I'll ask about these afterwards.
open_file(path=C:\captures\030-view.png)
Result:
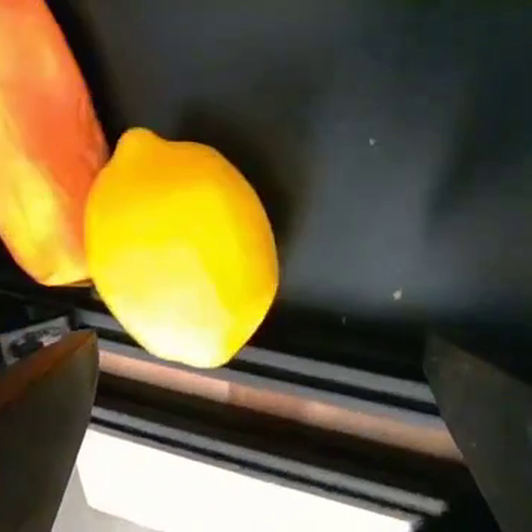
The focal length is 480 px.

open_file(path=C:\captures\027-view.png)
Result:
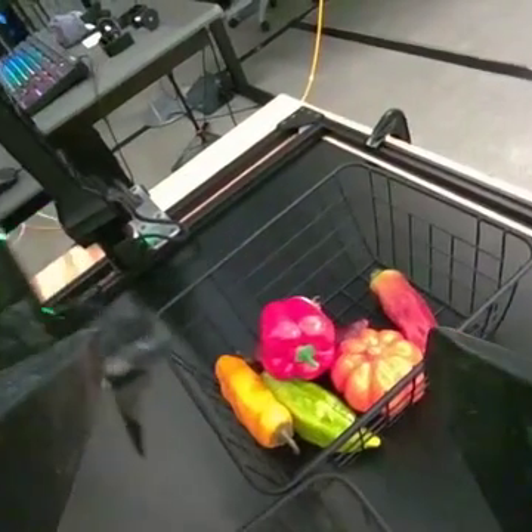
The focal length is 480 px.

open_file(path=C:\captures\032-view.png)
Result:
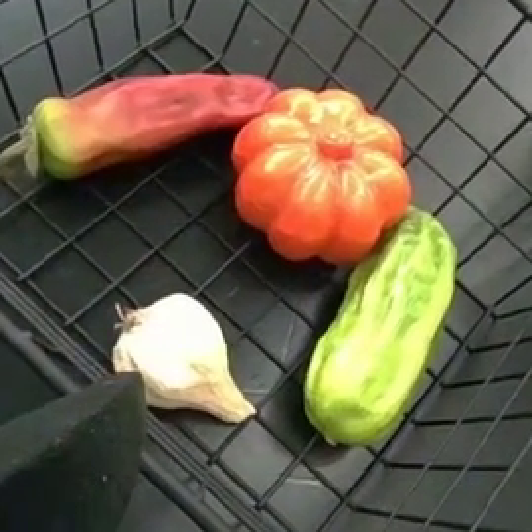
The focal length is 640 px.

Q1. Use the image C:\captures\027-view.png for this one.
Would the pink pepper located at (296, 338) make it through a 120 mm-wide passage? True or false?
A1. true

